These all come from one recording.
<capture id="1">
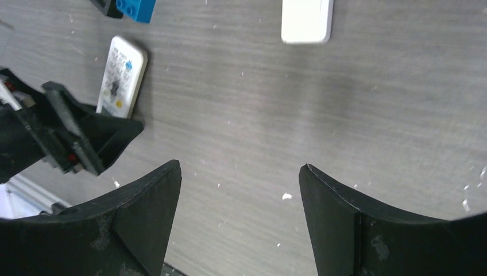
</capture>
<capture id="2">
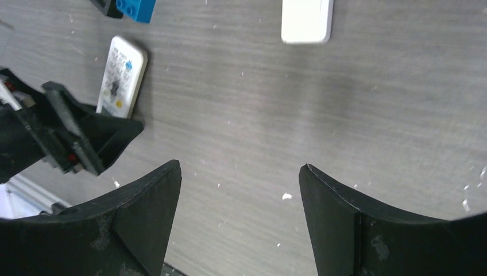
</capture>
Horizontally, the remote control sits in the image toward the left.
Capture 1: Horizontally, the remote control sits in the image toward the left.
